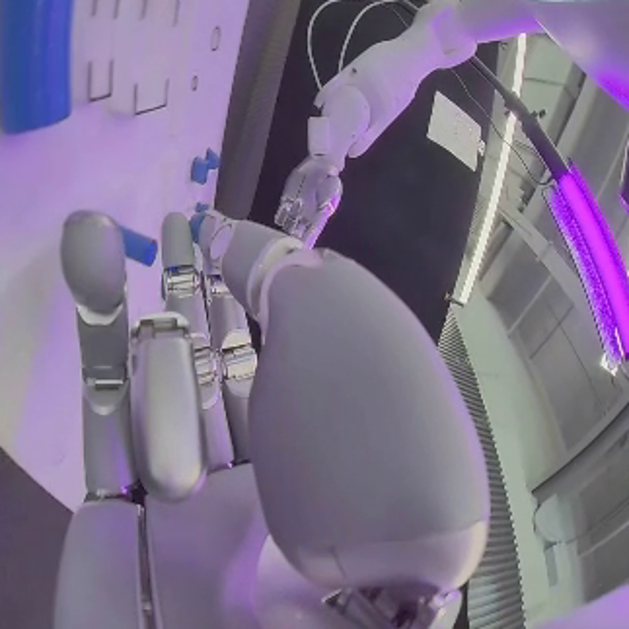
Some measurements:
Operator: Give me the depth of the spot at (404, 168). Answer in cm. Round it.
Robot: Approximately 102 cm.
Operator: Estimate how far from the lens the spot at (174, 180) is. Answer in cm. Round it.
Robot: Approximately 24 cm.
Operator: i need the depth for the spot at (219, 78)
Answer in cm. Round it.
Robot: Approximately 25 cm.
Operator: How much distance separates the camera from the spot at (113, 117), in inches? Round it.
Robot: Approximately 5 in.
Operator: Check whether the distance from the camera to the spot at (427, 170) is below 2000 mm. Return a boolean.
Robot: True
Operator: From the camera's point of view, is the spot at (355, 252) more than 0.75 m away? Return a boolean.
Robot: True
